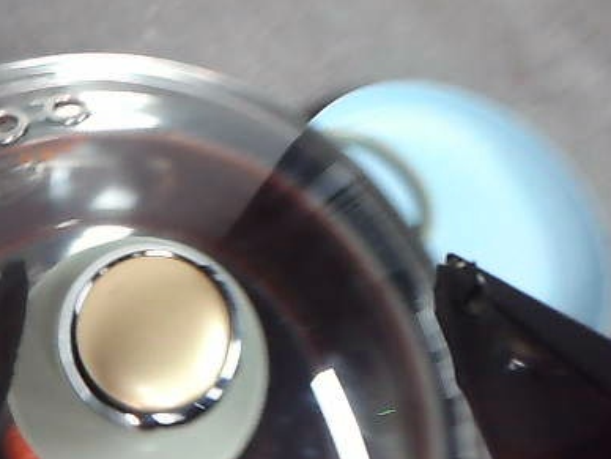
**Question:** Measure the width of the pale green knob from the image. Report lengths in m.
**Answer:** 0.040

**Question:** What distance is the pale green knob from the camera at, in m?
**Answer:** 0.175

